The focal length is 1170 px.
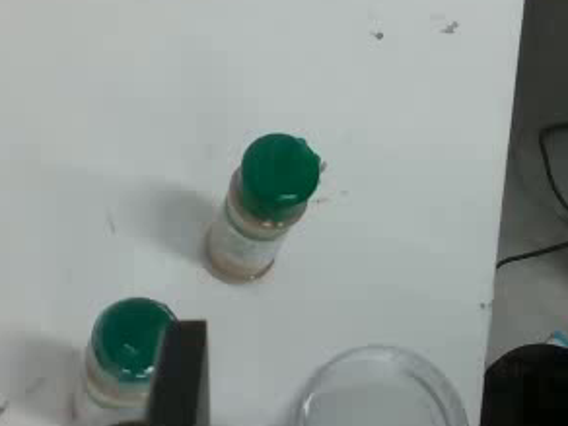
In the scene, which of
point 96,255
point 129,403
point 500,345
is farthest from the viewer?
point 500,345

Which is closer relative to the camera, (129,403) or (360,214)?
(129,403)

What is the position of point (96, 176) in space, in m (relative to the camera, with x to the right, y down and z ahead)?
(-0.099, -0.019, 0.618)

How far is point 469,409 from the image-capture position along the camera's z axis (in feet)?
2.011

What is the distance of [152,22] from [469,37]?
19.2 cm

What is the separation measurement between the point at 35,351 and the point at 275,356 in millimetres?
119

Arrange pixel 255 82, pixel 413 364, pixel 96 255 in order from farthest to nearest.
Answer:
1. pixel 255 82
2. pixel 96 255
3. pixel 413 364

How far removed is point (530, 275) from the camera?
1277 millimetres

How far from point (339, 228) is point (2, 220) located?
0.584ft

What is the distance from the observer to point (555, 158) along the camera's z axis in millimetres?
1351

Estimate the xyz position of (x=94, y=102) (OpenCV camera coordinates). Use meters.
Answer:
(-0.102, -0.060, 0.635)

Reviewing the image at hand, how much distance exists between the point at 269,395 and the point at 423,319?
0.316 feet

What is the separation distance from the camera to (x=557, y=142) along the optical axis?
1.361 m

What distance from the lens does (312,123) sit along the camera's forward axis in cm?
66.3

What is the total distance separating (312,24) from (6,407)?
11.21 inches

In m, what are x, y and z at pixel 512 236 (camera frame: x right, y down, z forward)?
(0.251, 0.026, 1.296)

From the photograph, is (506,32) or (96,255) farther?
(506,32)

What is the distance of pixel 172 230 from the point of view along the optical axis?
615 mm

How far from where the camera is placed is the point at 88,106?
634 mm

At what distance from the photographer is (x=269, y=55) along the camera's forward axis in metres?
0.675

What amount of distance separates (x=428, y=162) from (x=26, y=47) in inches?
9.16

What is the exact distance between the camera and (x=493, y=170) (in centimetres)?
67.6

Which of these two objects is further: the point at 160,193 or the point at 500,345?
the point at 500,345
